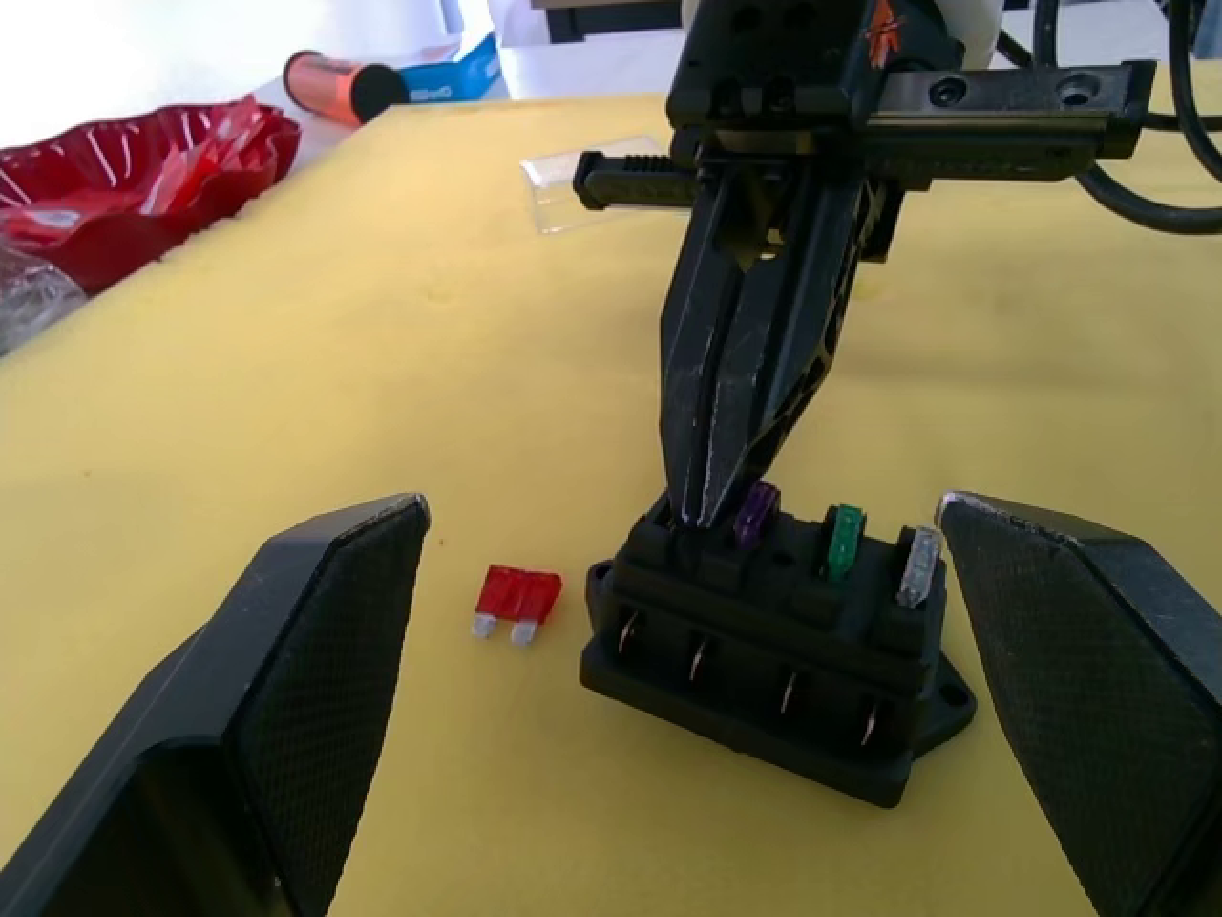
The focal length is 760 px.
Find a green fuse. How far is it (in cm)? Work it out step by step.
Position in the image: (850, 520)
Edges: (837, 580), (852, 508)
Size in pixels = sqrt((852 - 837)^2 + (580 - 508)^2) = 74 px
Actual size ≈ 1.4 cm
Depth = focal length * actual size / size in pixels = 760 * 1.4 / 74 = 14.4 cm
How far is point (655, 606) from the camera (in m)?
0.151
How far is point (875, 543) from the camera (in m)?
0.150
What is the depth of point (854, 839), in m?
0.133
